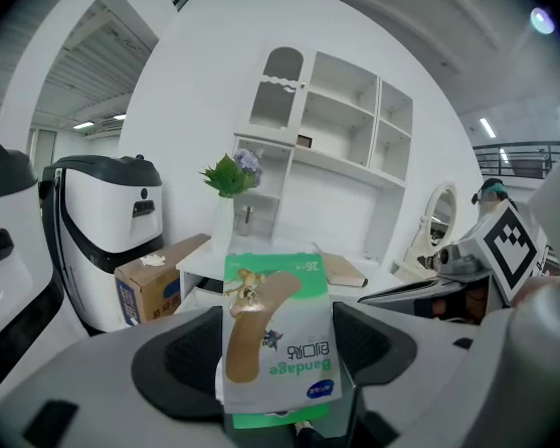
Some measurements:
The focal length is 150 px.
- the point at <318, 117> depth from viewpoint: 34.0 inches
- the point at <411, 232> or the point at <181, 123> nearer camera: the point at <181, 123>
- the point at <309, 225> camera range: 40.0 inches
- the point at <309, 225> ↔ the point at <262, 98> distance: 31.1 inches
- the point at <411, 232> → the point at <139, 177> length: 75.3 inches
